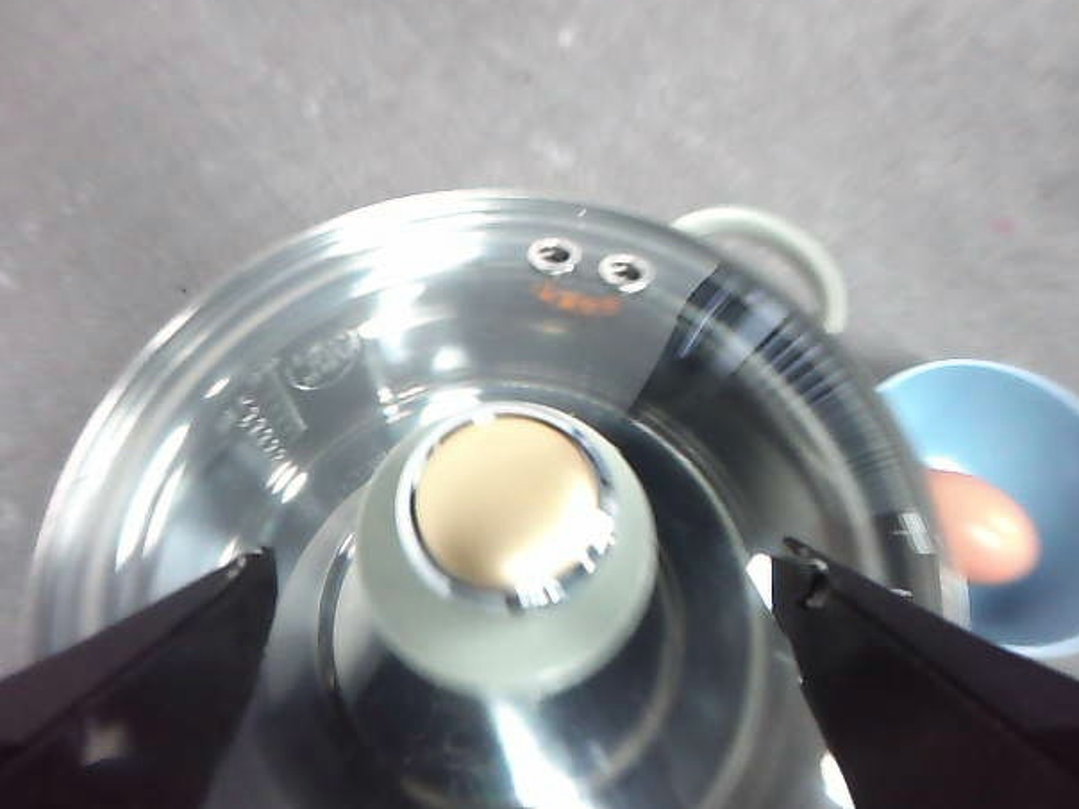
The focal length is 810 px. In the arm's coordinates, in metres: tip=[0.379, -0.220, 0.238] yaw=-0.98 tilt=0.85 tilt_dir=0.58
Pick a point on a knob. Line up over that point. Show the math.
Knob: pixel (506, 538)
Spot straight below the gripper: (527, 618)
Offset right in the picture ≈ -0.004 m
Offset up in the picture ≈ 0.015 m
Picture right, in the arm's axes = (cos(yaw), sin(yaw)) = (cos(-0.98), sin(-0.98)) = (0.557, -0.830)
Picture up, in the arm's axes = (-sin(yaw), cos(yaw)) = (0.830, 0.557)
Move = offset right × picture right + offset up × picture up = -0.004 × (0.557, -0.830) + 0.015 × (0.830, 0.557) = (0.010, 0.012) m
Target = tip + move = (0.379, -0.220) + (0.010, 0.012) = (0.389, -0.208) m
Distance to move = √(0.010² + 0.012²) = 0.016 m
Lined up already (within 0.02 m)? 0.016 < 0.02, so yes
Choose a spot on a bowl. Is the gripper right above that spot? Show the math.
Bowl: pixel (1033, 422)
Spot straight below the gripper: (527, 618)
Offset right in the picture ≈ 0.211 m
Offset up in the picture ≈ 0.114 m
Picture right, in the arm's axes = (cos(yaw), sin(yaw)) = (cos(-0.98), sin(-0.98)) = (0.557, -0.830)
Picture up, in the arm's axes = (-sin(yaw), cos(yaw)) = (0.830, 0.557)
Move = offset right × picture right + offset up × picture up = 0.211 × (0.557, -0.830) + 0.114 × (0.830, 0.557) = (0.212, -0.112) m
Target = tip + move = (0.379, -0.220) + (0.212, -0.112) = (0.591, -0.332) m
Distance to move = √(0.212² + (-0.112)²) = 0.240 m
Lined up (within 0.02 m)? 0.240 ≥ 0.02, so no
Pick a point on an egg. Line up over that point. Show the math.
Egg: pixel (985, 527)
Spot straight below the gripper: (527, 618)
Offset right in the picture ≈ 0.184 m
Offset up in the picture ≈ 0.071 m
Picture right, in the arm's axes = (cos(yaw), sin(yaw)) = (cos(-0.98), sin(-0.98)) = (0.557, -0.830)
Picture up, in the arm's axes = (-sin(yaw), cos(yaw)) = (0.830, 0.557)
Move = offset right × picture right + offset up × picture up = 0.184 × (0.557, -0.830) + 0.071 × (0.830, 0.557) = (0.161, -0.113) m
Target = tip + move = (0.379, -0.220) + (0.161, -0.113) = (0.540, -0.333) m
Distance to move = √(0.161² + (-0.113)²) = 0.197 m
Lined up already (within 0.02 m)? 0.197 ≥ 0.02, so no
